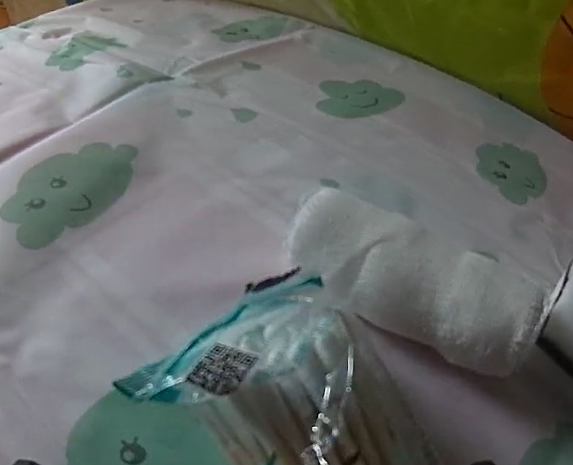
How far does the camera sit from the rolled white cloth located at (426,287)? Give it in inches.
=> 5.1 in.
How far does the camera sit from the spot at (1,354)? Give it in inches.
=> 4.8 in.
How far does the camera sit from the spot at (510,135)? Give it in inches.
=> 10.8 in.
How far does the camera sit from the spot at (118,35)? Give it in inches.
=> 12.4 in.
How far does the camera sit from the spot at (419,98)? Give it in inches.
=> 11.4 in.
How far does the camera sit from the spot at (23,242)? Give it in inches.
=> 6.2 in.
